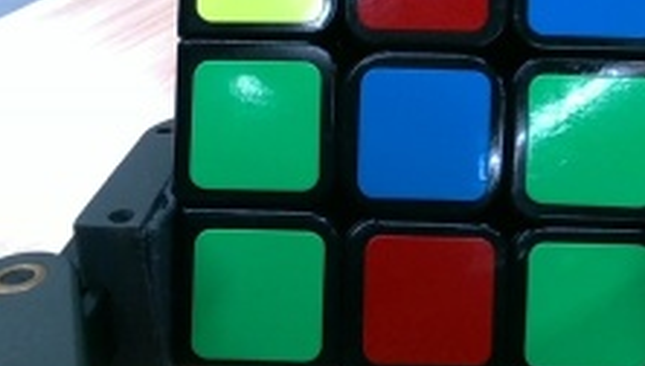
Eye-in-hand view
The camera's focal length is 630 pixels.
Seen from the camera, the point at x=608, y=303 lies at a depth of 8.0cm.
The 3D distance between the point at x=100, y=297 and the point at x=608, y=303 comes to 6.2cm.
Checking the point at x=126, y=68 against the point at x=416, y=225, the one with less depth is the point at x=416, y=225.
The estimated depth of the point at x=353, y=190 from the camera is 8.1cm.
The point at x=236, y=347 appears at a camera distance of 8.3cm.
